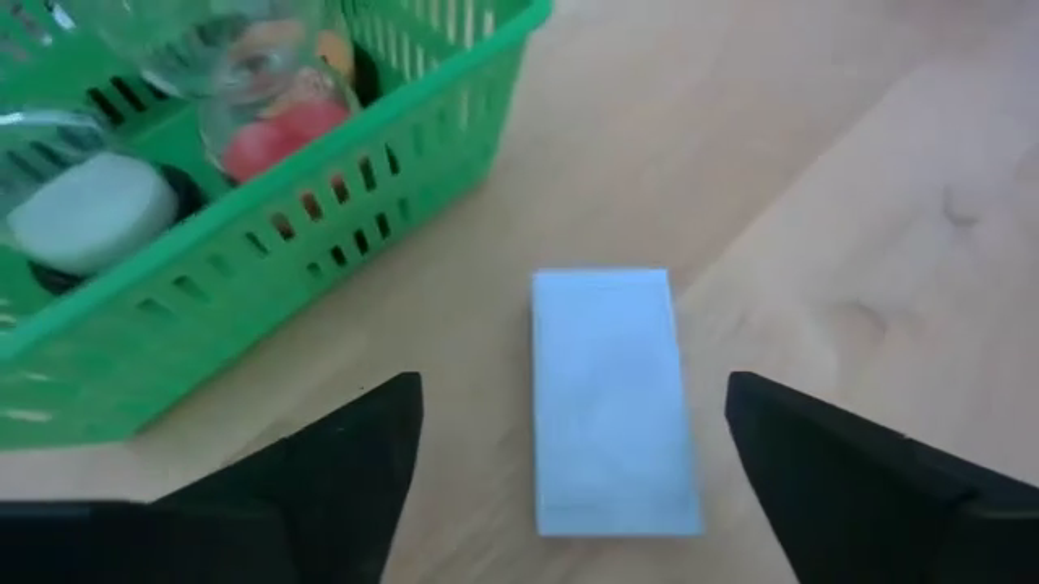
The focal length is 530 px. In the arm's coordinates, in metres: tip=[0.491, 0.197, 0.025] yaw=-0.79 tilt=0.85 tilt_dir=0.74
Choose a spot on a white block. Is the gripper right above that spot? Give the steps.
White block: pixel (614, 398)
Spot straight below the gripper: (570, 394)
Offset right in the image ≈ 0.009 m
Offset up in the image ≈ -0.001 m
Image right, in the arm's axes = (cos(yaw), sin(yaw)) = (cos(-0.79), sin(-0.79)) = (0.704, -0.710)
Image up, in the arm's axes = (-sin(yaw), cos(yaw)) = (0.710, 0.704)
Move = offset right · image right + offset up · image up = 0.009 · (0.704, -0.710) + (-0.001) · (0.710, 0.704) = (0.006, -0.007) m
Target = tip + move = (0.491, 0.197) + (0.006, -0.007) = (0.497, 0.190) m
Distance to move = √(0.006² + (-0.007)²) = 0.009 m
Lined up (within 0.02 m)? 0.009 < 0.02, so yes
